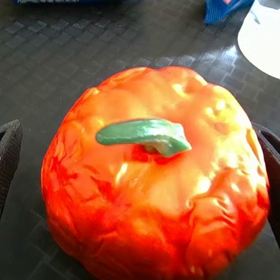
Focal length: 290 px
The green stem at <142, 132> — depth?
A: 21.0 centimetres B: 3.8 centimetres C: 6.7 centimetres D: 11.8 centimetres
C: 6.7 centimetres
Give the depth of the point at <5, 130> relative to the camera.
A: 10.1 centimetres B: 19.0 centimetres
A: 10.1 centimetres
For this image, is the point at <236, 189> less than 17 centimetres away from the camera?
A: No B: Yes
B: Yes
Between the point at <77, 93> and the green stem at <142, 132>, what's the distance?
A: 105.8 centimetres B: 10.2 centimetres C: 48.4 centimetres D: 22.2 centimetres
B: 10.2 centimetres
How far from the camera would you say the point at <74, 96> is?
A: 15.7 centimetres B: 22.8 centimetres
A: 15.7 centimetres
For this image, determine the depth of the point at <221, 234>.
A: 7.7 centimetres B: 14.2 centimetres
A: 7.7 centimetres
